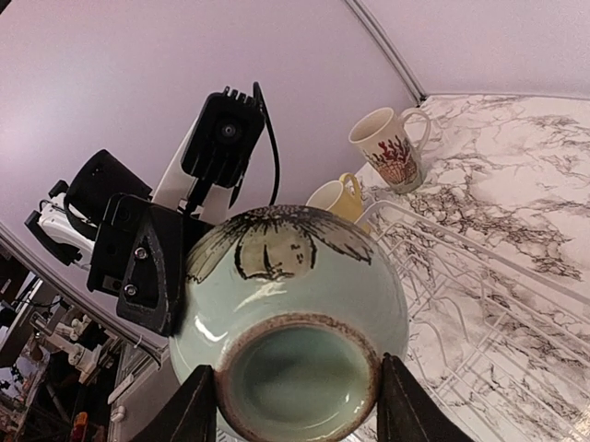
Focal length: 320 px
<question>The point at <148, 232> — depth?</question>
<answer>14.6cm</answer>
<question>distance from the point at <354, 375> to the point at <356, 253>?</question>
<answer>4.4cm</answer>
<question>Between the point at <162, 193> and the point at <148, 232>, what's the distance?</question>
<answer>4.6cm</answer>
<question>What's the depth of the point at <211, 68> in this frame?</question>
<answer>63.4cm</answer>
<question>I need to know which of the point at <162, 193> and the point at <385, 249> is farther from the camera.</question>
<answer>the point at <385, 249></answer>
